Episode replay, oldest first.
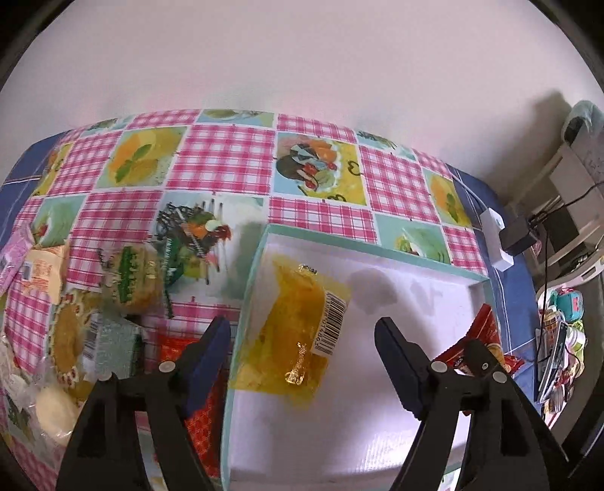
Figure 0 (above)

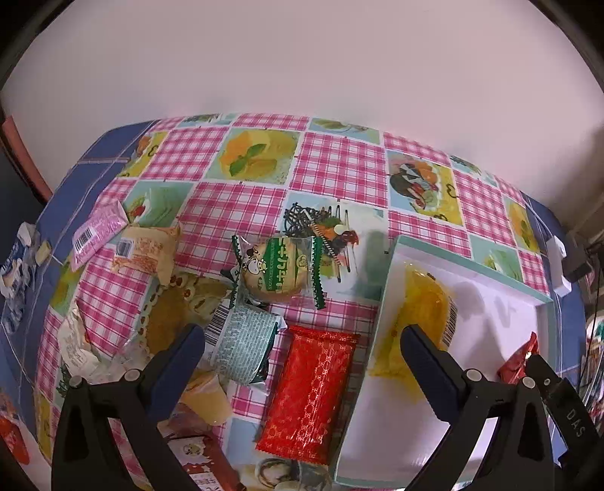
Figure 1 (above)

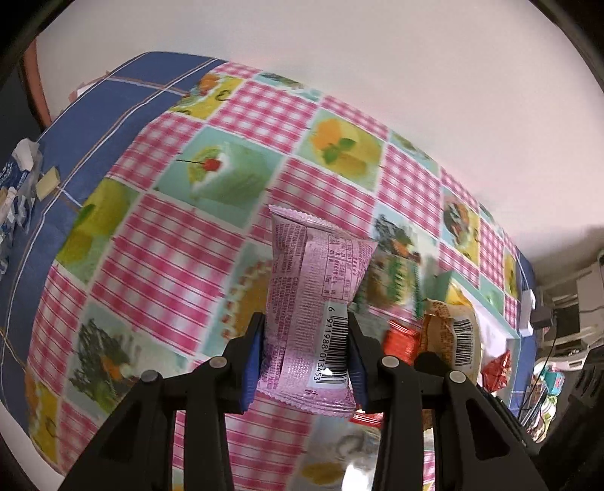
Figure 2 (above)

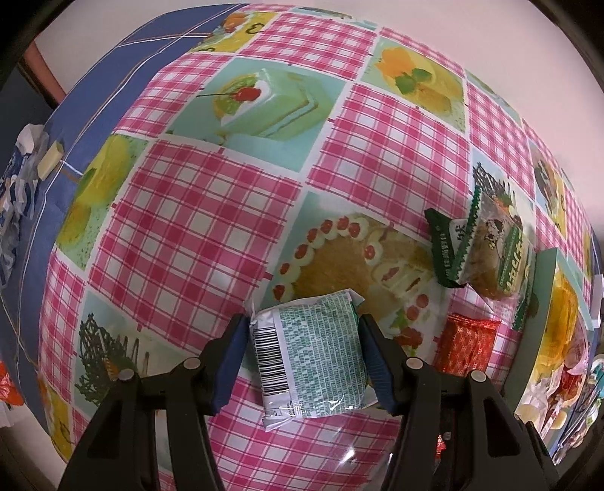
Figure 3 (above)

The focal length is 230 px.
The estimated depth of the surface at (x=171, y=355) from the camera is 117 mm.
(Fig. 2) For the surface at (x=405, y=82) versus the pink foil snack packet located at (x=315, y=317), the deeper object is the surface at (x=405, y=82).
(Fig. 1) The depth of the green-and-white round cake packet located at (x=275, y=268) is 178 mm.
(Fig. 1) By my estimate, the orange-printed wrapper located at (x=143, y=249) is 187 mm from the camera.
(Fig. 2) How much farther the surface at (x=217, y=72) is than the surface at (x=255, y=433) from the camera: 111 mm.
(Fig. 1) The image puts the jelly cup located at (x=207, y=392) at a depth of 141 mm.
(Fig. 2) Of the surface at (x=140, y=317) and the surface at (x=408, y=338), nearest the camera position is the surface at (x=140, y=317).
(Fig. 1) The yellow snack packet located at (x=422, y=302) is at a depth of 167 mm.
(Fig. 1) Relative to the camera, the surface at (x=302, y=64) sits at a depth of 267 mm.
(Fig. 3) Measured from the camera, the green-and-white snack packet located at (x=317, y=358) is 103 mm away.
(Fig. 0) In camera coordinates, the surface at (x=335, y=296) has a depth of 168 mm.
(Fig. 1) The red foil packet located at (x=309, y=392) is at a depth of 166 mm.
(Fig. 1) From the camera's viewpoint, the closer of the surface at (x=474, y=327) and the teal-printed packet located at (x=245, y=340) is the teal-printed packet located at (x=245, y=340).
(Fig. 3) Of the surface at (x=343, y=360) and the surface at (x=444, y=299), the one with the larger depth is the surface at (x=444, y=299).
